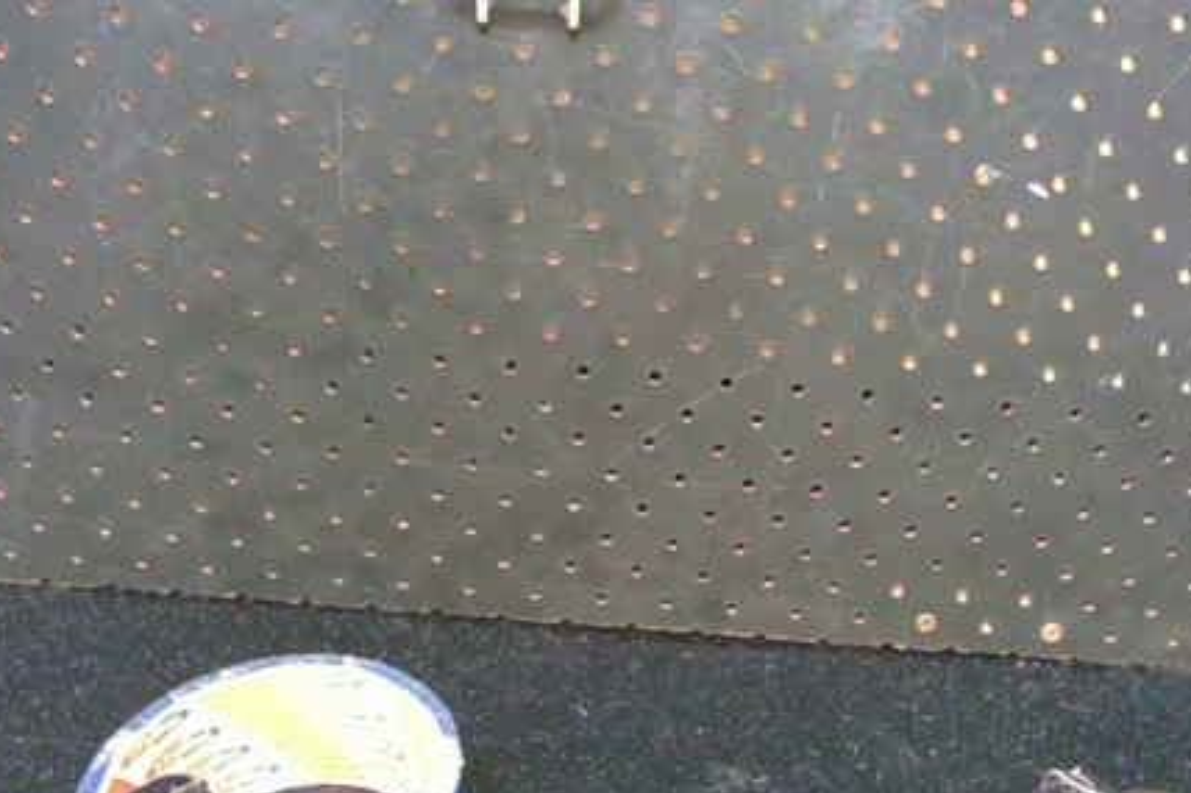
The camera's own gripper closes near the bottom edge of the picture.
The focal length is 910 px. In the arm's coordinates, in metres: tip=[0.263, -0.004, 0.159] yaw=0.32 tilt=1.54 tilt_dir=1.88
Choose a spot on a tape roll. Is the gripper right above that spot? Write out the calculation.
Tape roll: pixel (313, 735)
Spot straight below the gripper: below the picture
Gap right in the picture: about -0.088 m
Gap up in the picture: about 0.135 m
Picture right, in the arm's axes = (cos(yaw), sin(yaw)) = (cos(0.32), sin(0.32)) = (0.949, 0.315)
Picture up, in the arm's axes = (-sin(yaw), cos(yaw)) = (-0.315, 0.949)
Move = gap right * picture right + gap up * picture up = -0.088 * (0.949, 0.315) + 0.135 * (-0.315, 0.949) = (-0.126, 0.100) m
New position = tip + move = (0.263, -0.004) + (-0.126, 0.100) = (0.137, 0.096) m
Length of the move = sqrt((-0.126)^2 + 0.100^2) = 0.161 m
Lined up (within 0.02 m)? 0.161 >= 0.02, so no
